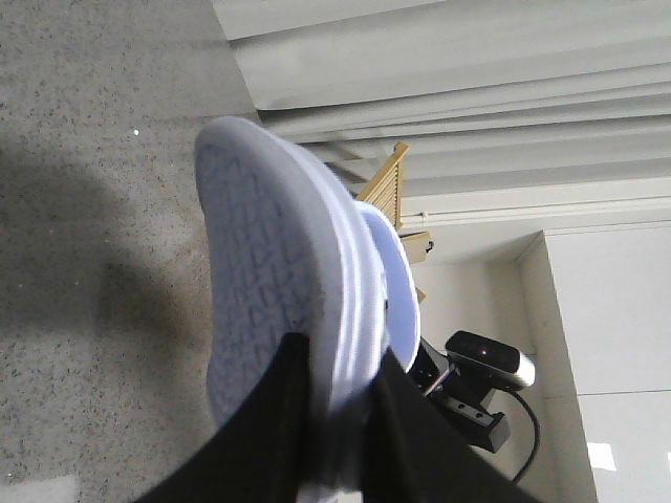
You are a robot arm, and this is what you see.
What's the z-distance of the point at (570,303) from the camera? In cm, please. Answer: 149 centimeters.
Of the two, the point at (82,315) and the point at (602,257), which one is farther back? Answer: The point at (602,257).
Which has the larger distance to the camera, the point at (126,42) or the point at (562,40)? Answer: The point at (562,40).
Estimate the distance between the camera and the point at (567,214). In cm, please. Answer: 142 centimeters.
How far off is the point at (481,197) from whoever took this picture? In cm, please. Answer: 134 centimeters.
